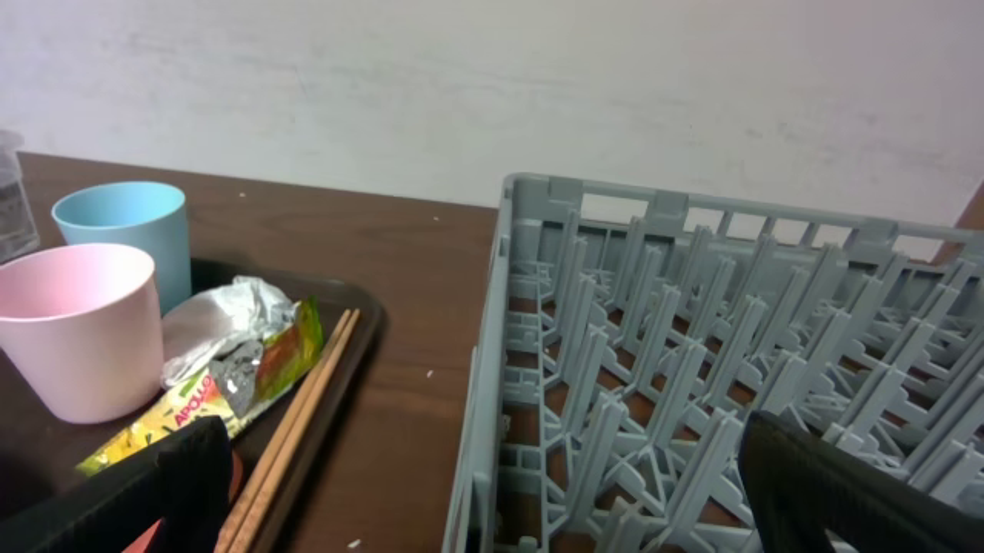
[request] I need to line up with the pink cup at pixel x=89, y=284. How far sideways (centimetres)?
[reply] left: 23.0
[request] gripper pushed 8.2 centimeters where it points... still short of the pink cup? (yes/no)
[reply] Yes
